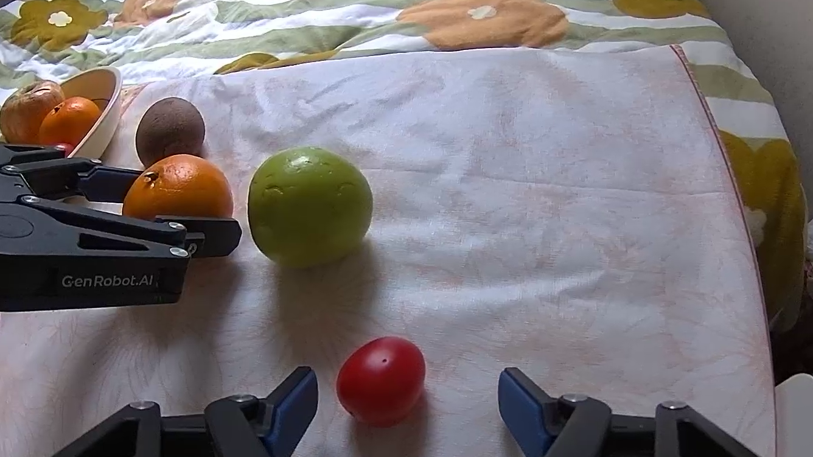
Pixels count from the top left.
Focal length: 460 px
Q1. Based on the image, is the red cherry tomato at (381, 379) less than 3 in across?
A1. yep

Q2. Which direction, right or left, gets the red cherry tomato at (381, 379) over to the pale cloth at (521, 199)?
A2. right

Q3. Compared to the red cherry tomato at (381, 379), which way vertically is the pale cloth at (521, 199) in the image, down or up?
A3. up

